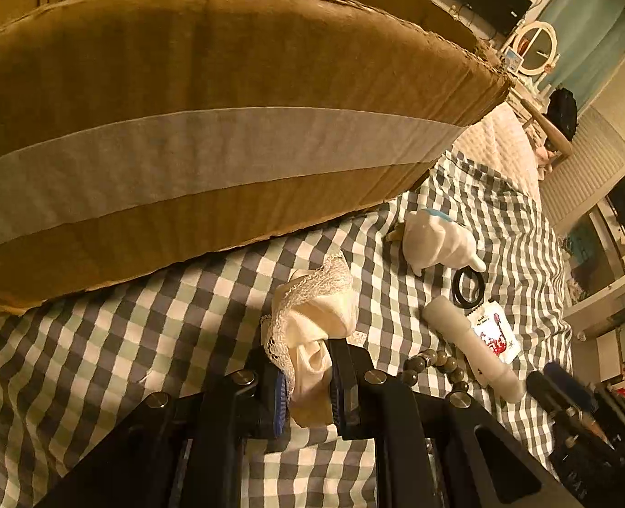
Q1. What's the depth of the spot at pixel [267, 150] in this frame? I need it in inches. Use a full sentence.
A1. The camera sees the spot at pixel [267, 150] at a depth of 2.9 inches.

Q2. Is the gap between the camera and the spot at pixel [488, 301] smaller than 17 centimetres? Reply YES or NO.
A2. NO

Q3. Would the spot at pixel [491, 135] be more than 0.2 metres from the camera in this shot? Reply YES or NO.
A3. YES

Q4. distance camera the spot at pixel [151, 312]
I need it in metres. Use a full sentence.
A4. Measured from the camera, the spot at pixel [151, 312] is 0.125 metres away.

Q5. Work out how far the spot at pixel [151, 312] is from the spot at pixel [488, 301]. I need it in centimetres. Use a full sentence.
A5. The Euclidean distance from the spot at pixel [151, 312] to the spot at pixel [488, 301] measures 26.4 centimetres.

